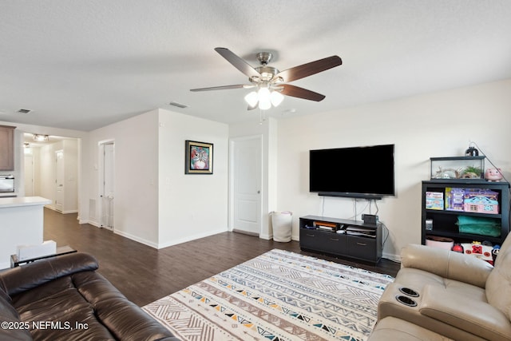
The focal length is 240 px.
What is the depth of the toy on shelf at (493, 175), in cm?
280.9
